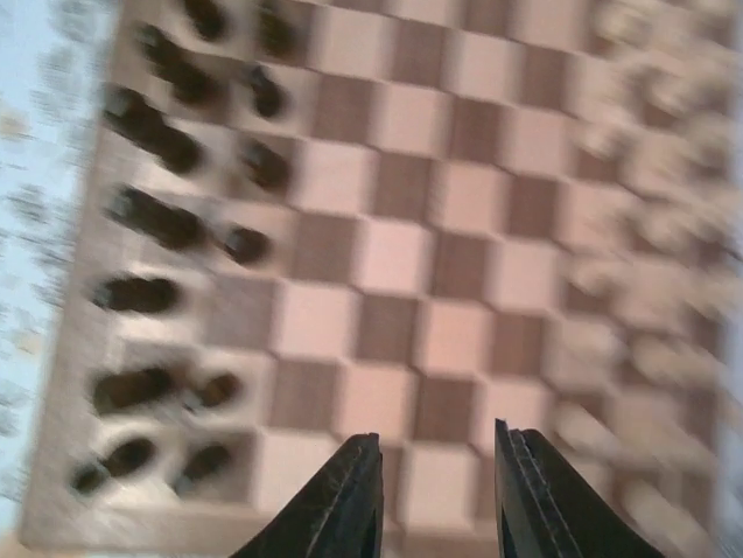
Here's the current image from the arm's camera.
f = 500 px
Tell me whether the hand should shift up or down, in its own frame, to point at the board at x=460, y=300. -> Shift down.
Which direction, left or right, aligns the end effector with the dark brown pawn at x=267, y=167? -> left
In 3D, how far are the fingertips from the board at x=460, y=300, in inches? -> 4.9 inches away.
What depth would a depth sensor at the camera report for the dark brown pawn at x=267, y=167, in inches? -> It's 7.6 inches away.
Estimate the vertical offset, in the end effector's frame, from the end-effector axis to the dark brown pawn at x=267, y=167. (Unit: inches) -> Go 1.1 inches up.
